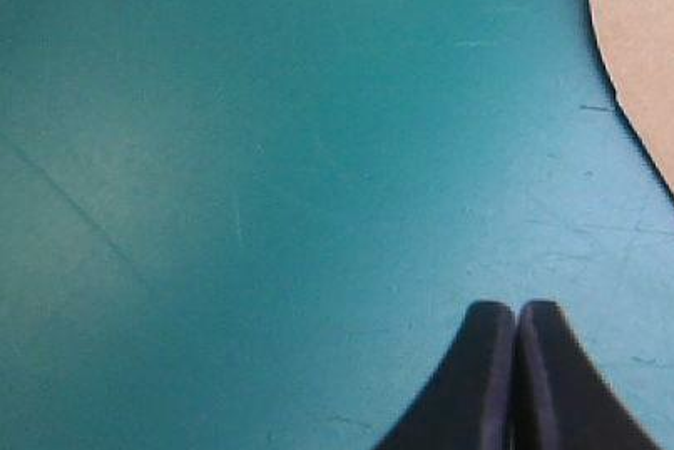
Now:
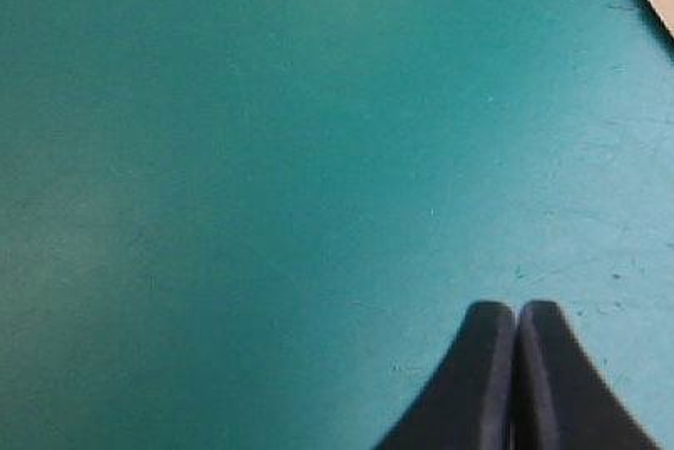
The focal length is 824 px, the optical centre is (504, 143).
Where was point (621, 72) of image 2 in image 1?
[593, 181]
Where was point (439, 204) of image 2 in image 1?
[416, 315]
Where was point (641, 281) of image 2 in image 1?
hidden
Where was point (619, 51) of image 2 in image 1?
[592, 159]
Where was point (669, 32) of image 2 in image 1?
[641, 139]
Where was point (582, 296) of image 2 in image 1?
hidden
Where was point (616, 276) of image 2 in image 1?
hidden
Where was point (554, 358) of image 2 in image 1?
on the gripper
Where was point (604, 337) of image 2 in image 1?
out of view
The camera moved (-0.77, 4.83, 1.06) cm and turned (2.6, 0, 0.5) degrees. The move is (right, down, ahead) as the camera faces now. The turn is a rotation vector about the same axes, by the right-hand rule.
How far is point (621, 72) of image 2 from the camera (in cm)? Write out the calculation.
In image 1: (593, 181)
Lens distortion: small
Corrected for the turn = (593, 181) rotated by (-2.6, 0, -0.5) degrees = (594, 218)
Parallax in y = 218 - 72 = 146 px
Pixels from centre = 218 - 143 = 75 px
Depth = (focal length * move down - pixels from centre * move ahead) / parallax = (824 * 4.83 - 75 * 1.06) / 146 = (3979.92 - 79.5) / 146 = 3900.42 / 146 = 26.7 cm
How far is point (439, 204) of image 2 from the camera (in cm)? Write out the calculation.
In image 1: (416, 315)
Lens distortion: small
Corrected for the turn = (416, 315) rotated by (-2.6, 0, -0.5) degrees = (417, 355)
Parallax in y = 355 - 204 = 151 px
Pixels from centre = 355 - 143 = 212 px
Depth = (focal length * move down - pixels from centre * move ahead) / parallax = (824 * 4.83 - 212 * 1.06) / 151 = (3979.92 - 224.72) / 151 = 3755.2 / 151 = 24.9 cm
